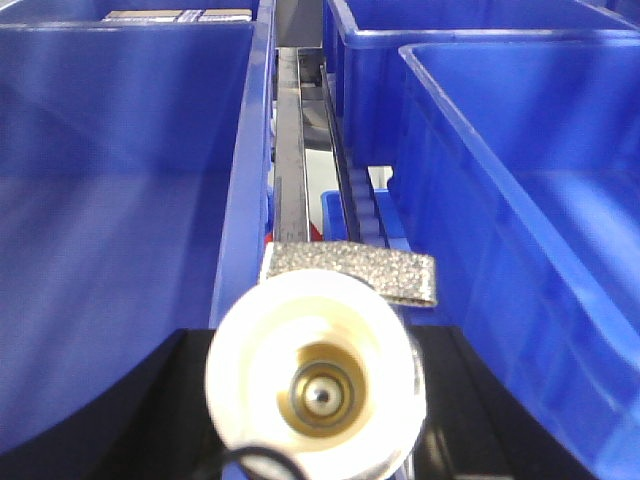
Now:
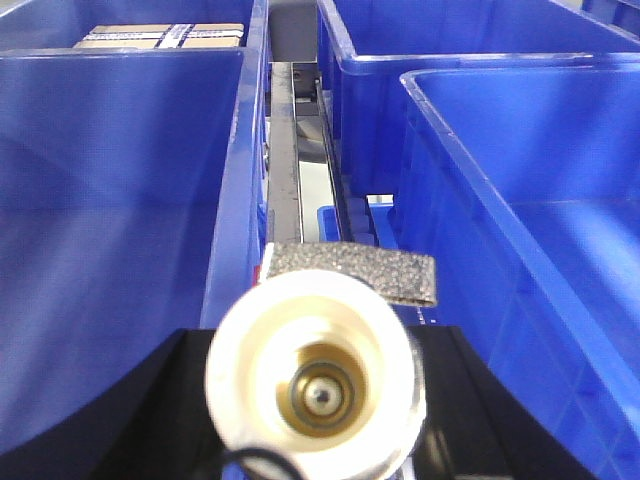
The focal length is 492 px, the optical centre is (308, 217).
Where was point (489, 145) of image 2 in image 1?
[483, 116]
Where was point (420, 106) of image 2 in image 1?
[418, 75]
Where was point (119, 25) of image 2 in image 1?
[133, 10]
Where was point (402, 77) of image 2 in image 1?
[401, 49]
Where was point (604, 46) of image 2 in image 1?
[590, 24]
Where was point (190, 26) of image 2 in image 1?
[201, 11]
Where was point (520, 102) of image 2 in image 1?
[512, 75]
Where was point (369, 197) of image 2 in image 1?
[370, 168]
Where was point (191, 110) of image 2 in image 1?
[204, 80]
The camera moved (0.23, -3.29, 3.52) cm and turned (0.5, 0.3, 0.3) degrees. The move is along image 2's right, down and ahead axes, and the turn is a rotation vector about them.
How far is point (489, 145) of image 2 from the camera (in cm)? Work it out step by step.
In image 1: (483, 116)
Lens distortion: small
Without the rotation = (483, 116) rotated by (-0.5, -0.3, -0.3) degrees = (479, 120)
Shift in y = 120 - 145 = -25 px
Pixels from centre = 120 - 217 = -97 px
Depth = (focal length * move down - pixels from centre * move ahead) / shift = (492 * (-3.29) - (-97) * 3.52) / (-25) = (-1618.68 - (-341.44)) / (-25) = -1277.24 / (-25) = 51.1 cm
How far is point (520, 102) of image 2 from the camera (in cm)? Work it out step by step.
In image 1: (512, 75)
Lens distortion: small
Without the rotation = (512, 75) rotated by (-0.5, -0.3, -0.3) degrees = (508, 79)
Shift in y = 79 - 102 = -23 px
Pixels from centre = 79 - 217 = -138 px
Depth = (focal length * move down - pixels from centre * move ahead) / shift = (492 * (-3.29) - (-138) * 3.52) / (-23) = (-1618.68 - (-485.76)) / (-23) = -1132.92 / (-23) = 49.3 cm
